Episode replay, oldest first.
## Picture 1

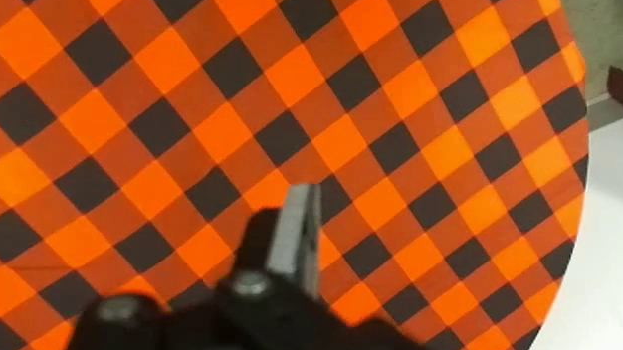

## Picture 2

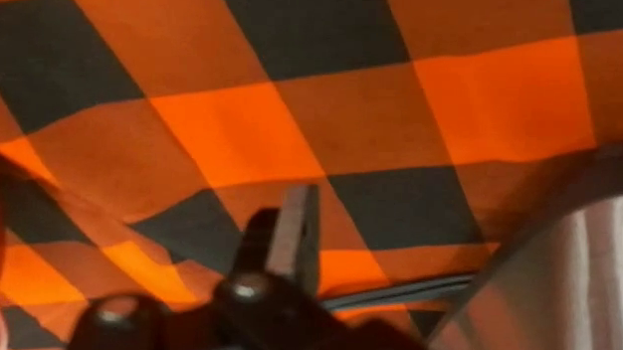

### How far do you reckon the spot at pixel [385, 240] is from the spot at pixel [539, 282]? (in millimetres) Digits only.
61

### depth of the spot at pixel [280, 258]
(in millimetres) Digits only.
129

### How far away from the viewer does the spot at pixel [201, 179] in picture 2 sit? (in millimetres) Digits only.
231

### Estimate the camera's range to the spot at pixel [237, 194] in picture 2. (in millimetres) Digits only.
235

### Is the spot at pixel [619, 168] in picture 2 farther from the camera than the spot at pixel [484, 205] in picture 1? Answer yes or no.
No

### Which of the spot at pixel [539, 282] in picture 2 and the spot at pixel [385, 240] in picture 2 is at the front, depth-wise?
spot at pixel [539, 282] in picture 2

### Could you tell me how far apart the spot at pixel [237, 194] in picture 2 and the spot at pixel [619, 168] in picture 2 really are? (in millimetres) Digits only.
117

